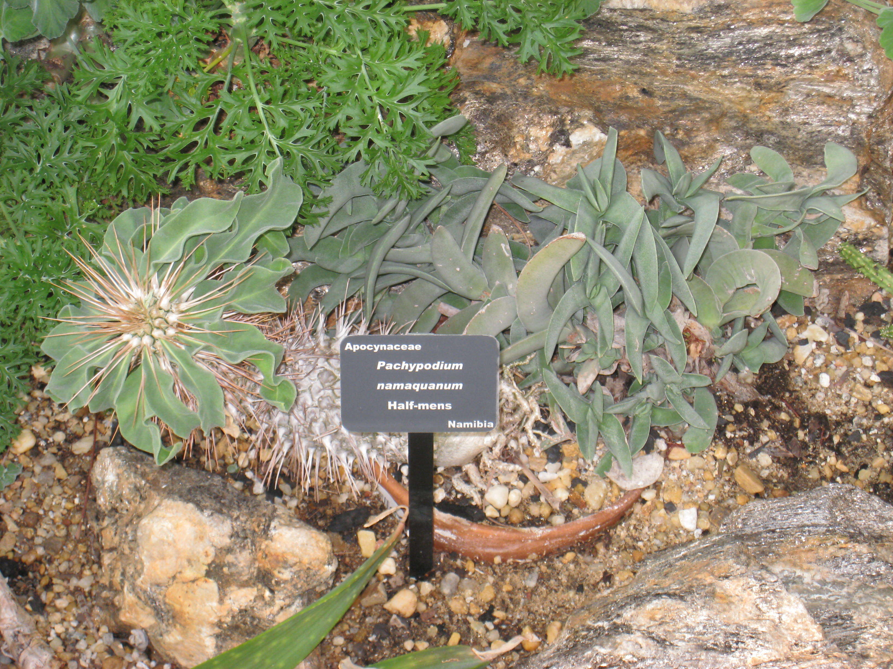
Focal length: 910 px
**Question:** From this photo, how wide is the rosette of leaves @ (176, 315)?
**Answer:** ~18.3 cm.

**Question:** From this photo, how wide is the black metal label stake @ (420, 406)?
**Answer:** ~9.8 cm.

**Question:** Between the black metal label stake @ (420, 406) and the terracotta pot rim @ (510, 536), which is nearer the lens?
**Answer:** The black metal label stake.

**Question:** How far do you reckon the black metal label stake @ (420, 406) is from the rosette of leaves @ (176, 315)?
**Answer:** ~15.8 cm.

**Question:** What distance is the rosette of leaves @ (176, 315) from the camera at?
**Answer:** ~54.7 cm.

